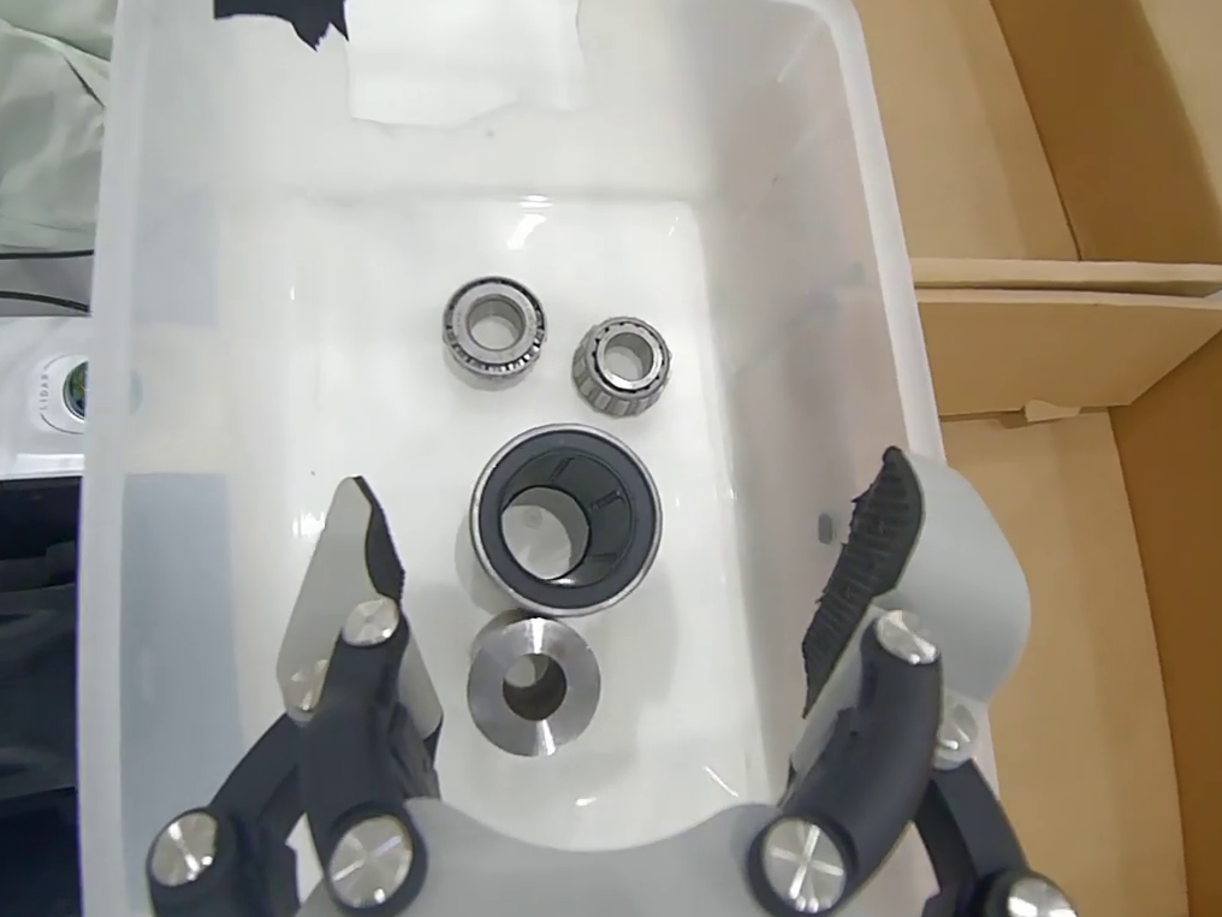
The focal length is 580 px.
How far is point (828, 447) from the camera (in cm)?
18.1
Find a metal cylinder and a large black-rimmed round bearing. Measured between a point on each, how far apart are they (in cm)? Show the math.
Metal cylinder: pixel (533, 684), depth ≈ 16.7 cm
Large black-rimmed round bearing: pixel (581, 463), depth ≈ 16.8 cm
Difference in the image plane ≈ 6.5 cm
Depth difference = 16.8 - 16.7 = 0.1 cm
Distance = √(difference in the image plane² + depth difference²) = √(6.5² + 0.1²) = 6.5 cm
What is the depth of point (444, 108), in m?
0.243
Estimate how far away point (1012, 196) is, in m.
0.290
